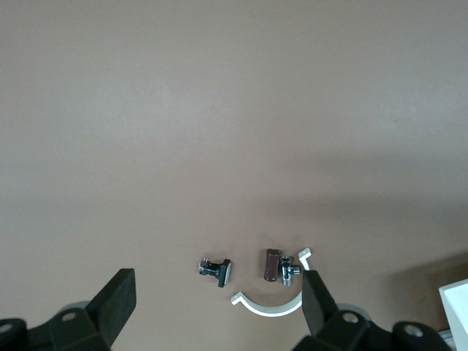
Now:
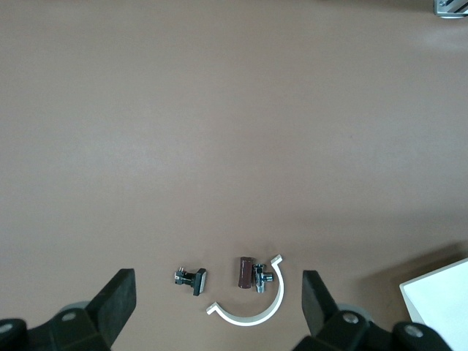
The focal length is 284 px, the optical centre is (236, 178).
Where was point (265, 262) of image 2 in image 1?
[293, 255]
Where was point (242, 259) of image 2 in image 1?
[268, 251]
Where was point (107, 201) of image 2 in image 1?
[127, 190]
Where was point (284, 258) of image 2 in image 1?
[313, 251]
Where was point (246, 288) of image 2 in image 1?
[271, 281]
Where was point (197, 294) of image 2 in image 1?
[222, 285]
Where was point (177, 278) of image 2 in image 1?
[201, 269]
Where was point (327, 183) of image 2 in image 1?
[364, 173]
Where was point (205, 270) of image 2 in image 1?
[229, 262]
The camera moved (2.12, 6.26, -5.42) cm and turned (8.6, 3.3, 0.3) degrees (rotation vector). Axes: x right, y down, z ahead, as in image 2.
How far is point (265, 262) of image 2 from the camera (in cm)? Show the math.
Same point in image 1: (293, 255)
Lens distortion: small
Without the rotation = (293, 255) rotated by (-8.6, -3.3, -0.3) degrees = (279, 302)
Shift in y = 302 − 262 = 40 px
Pixels from centre = 302 − 178 = 124 px
Depth = (focal length × move down − pixels from centre × move ahead) / shift = (284 × 6.26 − 124 × (-5.42)) / 40 = (1777.84 − (-672.08)) / 40 = 2449.92 / 40 = 61.2 cm
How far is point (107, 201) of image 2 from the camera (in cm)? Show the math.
Same point in image 1: (127, 190)
Lens distortion: small
Without the rotation = (127, 190) rotated by (-8.6, -3.3, -0.3) degrees = (106, 235)
Shift in y = 235 − 201 = 34 px
Pixels from centre = 235 − 178 = 57 px
Depth = (focal length × move down − pixels from centre × move ahead) / shift = (284 × 6.26 − 57 × (-5.42)) / 34 = (1777.84 − (-308.94)) / 34 = 2086.78 / 34 = 61.4 cm
